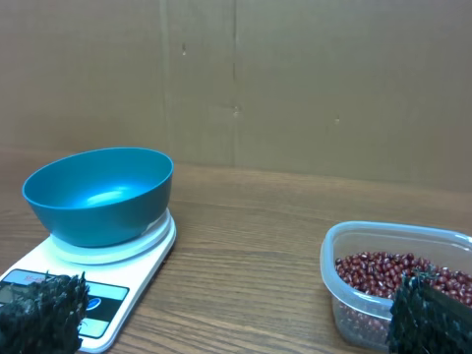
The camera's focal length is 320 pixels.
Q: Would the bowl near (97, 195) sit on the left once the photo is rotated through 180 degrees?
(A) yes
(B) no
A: (B)
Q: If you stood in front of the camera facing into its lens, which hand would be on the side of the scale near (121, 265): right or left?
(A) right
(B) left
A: (A)
